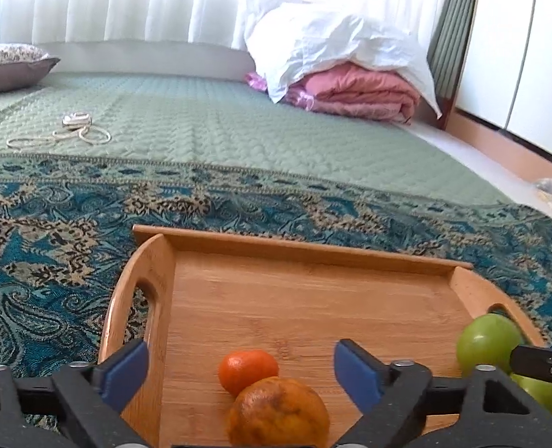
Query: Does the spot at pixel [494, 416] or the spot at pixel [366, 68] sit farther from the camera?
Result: spot at pixel [366, 68]
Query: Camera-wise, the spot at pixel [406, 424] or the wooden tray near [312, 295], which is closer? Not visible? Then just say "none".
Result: spot at pixel [406, 424]
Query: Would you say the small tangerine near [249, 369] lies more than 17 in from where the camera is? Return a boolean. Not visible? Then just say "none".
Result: False
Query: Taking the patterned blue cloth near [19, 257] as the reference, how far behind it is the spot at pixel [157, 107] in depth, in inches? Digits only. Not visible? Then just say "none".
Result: 25.1
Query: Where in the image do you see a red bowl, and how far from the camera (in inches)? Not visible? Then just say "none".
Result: none
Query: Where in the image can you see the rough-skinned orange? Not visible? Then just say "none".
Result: [279, 412]
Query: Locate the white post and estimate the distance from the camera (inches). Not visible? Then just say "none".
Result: none
